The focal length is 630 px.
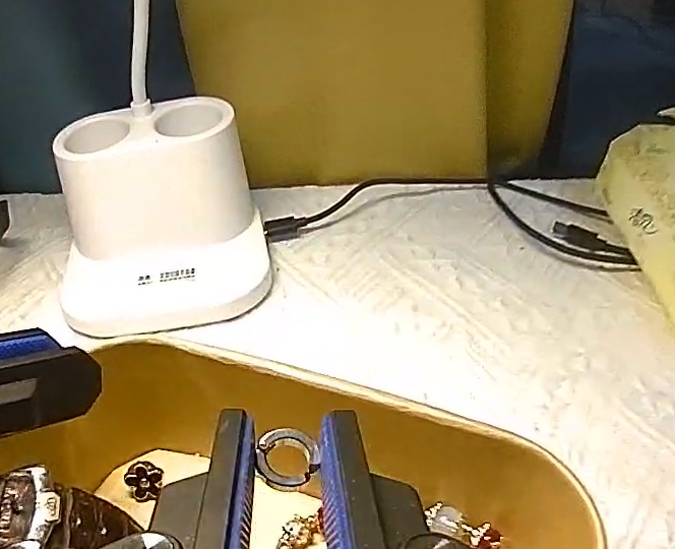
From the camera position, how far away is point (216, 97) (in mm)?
333

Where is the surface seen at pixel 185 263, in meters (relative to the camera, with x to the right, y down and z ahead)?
(-0.073, -0.005, 0.293)

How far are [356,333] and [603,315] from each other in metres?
0.113

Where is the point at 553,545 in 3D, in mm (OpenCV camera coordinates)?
(55, 67, 140)

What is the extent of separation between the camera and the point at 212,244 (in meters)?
0.303

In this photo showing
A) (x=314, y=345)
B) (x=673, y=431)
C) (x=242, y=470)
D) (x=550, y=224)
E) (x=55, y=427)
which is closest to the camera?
(x=242, y=470)

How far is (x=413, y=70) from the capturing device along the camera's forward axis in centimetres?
31.3

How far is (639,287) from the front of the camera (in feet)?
0.911

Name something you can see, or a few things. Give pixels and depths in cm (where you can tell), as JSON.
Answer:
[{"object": "yellow tray", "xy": [492, 454], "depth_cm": 15.3}, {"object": "small silver ring", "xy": [286, 456]}]

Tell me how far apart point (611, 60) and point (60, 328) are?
345mm

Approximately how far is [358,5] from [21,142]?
23.0cm

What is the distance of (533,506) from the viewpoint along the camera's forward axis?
14.8 cm

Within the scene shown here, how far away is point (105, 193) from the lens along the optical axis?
277 mm

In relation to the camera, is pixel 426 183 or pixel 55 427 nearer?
pixel 55 427

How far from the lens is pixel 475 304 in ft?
0.911

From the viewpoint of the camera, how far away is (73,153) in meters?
0.284

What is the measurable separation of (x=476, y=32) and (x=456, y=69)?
0.078ft

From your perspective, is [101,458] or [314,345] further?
[314,345]
